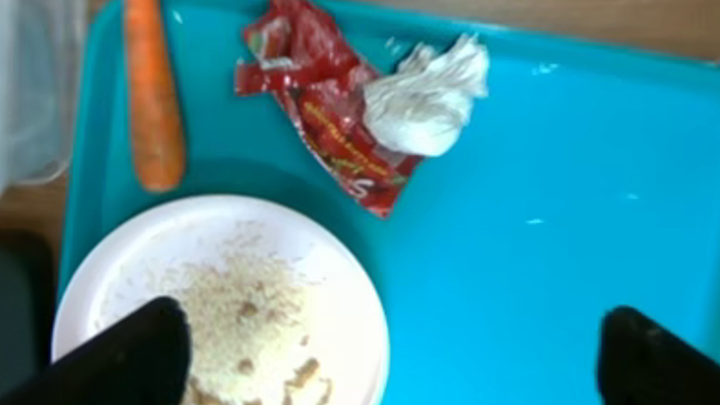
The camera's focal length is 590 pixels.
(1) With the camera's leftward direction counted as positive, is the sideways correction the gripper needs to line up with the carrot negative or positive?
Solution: positive
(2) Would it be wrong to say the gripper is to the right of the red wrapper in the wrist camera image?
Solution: no
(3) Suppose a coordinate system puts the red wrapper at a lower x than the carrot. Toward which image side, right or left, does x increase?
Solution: left
